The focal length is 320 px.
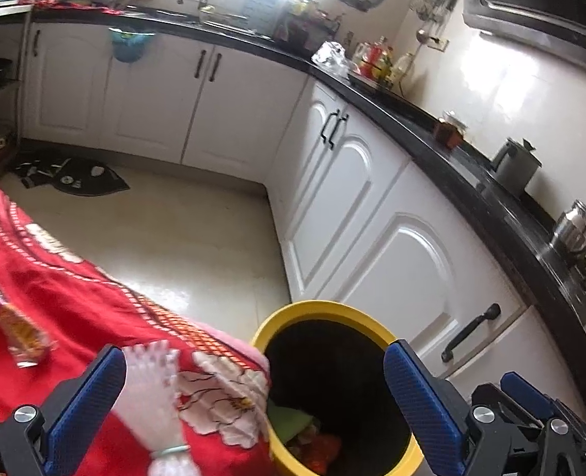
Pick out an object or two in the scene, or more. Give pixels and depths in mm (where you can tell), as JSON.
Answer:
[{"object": "crinkled orange-and-purple foil snack packet", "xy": [15, 333], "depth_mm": 162}, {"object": "pale green band", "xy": [171, 451]}]

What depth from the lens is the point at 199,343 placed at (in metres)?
0.25

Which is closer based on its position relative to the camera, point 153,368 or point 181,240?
point 153,368

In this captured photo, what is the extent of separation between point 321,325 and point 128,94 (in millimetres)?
1242

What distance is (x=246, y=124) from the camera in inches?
52.78

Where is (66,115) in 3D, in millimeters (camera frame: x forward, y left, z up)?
(1087, 990, 584)

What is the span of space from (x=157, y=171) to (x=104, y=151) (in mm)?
285

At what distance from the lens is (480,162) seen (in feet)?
3.19

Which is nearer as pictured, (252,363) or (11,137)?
(252,363)

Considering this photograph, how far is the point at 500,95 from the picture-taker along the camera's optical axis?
3.130 feet

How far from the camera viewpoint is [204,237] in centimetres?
123.5

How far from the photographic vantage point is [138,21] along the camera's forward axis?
0.93m

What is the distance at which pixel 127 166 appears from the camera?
52.99 inches

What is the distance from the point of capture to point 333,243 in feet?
2.81

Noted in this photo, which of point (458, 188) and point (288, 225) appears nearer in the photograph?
point (458, 188)

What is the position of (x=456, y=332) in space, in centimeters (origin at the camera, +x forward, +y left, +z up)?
(43.4, -25.9, -14.0)

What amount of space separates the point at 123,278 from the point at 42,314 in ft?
2.65

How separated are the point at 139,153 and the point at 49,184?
1.458ft
